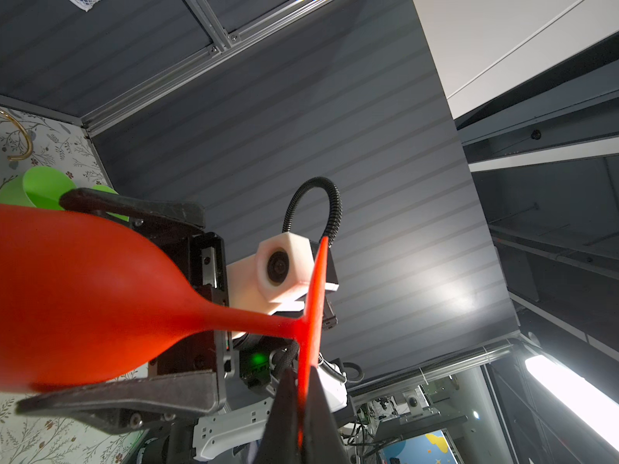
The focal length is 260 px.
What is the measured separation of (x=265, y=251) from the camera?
17.1 centimetres

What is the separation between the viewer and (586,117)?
7.730ft

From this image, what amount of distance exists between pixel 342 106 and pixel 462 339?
71.6 cm

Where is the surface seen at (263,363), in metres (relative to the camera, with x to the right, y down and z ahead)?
(-0.049, 0.130, 0.274)

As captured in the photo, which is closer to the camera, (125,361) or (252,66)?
(125,361)

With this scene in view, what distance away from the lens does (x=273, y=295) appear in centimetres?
16.1

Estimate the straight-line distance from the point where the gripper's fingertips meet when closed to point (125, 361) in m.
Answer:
0.07

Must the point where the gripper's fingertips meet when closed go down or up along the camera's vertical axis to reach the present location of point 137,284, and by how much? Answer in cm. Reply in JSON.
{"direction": "up", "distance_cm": 3.0}

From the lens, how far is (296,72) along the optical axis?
2.314 ft

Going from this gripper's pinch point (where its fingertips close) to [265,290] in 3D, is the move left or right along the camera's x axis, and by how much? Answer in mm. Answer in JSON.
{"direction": "left", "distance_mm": 24}

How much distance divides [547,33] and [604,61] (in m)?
0.86

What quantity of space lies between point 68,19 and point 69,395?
0.66 meters

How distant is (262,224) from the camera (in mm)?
766

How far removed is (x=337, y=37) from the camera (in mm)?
689

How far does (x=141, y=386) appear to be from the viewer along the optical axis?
0.12m

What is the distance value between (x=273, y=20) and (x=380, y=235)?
0.61 m

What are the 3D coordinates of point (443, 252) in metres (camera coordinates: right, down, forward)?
(0.375, 0.054, 0.754)

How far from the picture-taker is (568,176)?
267.0 cm

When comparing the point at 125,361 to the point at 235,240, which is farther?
the point at 235,240

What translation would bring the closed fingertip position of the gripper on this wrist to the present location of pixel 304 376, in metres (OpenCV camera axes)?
(0.003, -0.008, -0.014)

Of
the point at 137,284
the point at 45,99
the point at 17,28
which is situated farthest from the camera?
the point at 45,99

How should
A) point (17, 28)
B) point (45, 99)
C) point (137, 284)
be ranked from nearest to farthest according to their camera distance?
point (137, 284) < point (17, 28) < point (45, 99)

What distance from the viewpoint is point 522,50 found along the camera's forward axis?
5.859ft

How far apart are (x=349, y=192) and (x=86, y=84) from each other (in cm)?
71.3

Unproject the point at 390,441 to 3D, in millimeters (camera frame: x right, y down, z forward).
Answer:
(198, 483, 649)

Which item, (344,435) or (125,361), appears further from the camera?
(344,435)

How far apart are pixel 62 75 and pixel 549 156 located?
2648mm
